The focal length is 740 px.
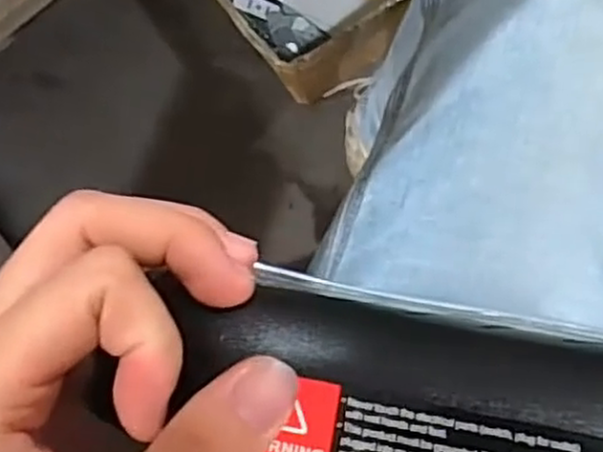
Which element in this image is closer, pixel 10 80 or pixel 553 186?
pixel 553 186

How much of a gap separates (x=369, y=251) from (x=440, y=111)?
2.67 inches

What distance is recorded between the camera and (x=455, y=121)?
30.5cm

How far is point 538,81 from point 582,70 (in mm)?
18

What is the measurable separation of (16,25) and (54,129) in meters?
0.16

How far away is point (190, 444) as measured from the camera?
6.55 inches

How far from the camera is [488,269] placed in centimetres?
29.9

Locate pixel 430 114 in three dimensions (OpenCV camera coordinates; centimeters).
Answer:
(5.6, -4.9, 31.4)

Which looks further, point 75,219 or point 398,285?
point 398,285

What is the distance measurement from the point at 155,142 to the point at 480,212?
732 millimetres

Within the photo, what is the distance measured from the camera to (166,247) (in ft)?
0.61

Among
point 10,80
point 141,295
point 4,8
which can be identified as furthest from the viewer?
point 10,80

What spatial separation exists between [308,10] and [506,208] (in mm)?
608

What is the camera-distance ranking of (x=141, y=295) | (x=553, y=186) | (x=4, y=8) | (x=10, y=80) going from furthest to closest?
1. (x=10, y=80)
2. (x=4, y=8)
3. (x=553, y=186)
4. (x=141, y=295)

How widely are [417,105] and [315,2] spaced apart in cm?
56.0

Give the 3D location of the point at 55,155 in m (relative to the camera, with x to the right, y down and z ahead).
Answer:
(-0.322, -0.096, 0.987)

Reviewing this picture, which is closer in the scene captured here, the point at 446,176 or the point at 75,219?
the point at 75,219

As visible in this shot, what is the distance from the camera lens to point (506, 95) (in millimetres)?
297

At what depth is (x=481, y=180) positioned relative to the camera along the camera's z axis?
0.30m

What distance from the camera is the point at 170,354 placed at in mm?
176

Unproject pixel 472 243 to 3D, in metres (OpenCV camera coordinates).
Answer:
(0.070, 0.007, 0.300)

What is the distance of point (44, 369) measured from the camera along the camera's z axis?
16.6 cm

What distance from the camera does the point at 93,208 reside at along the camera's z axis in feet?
0.61
